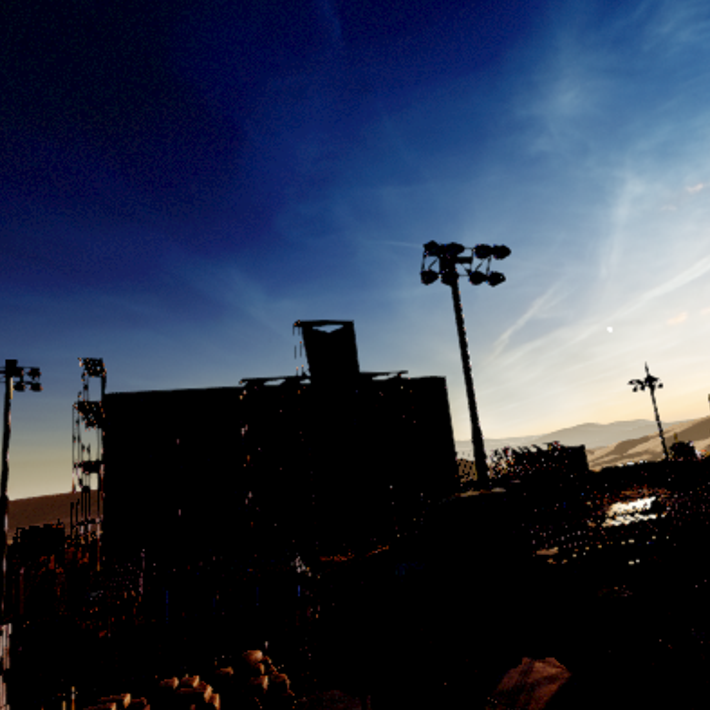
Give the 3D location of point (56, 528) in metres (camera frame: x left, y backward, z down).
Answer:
(15.82, -33.30, 9.24)

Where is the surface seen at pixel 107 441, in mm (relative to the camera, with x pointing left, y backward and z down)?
(14948, -37380, 5212)

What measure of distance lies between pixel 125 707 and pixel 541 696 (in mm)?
8289

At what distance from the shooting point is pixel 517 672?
13.7 metres

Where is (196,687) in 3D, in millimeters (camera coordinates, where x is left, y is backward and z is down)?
(2822, -11230, 6043)

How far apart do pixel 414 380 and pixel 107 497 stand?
2218cm

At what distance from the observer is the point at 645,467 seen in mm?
61752

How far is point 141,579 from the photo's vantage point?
117 ft

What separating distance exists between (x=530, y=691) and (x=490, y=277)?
35.1ft

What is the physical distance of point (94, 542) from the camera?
59922mm

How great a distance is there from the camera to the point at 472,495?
11.7 meters

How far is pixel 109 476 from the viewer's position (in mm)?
36863

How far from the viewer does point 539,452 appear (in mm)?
53910

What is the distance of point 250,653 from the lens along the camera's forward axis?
12.9m

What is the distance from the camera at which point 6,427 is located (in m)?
25.4
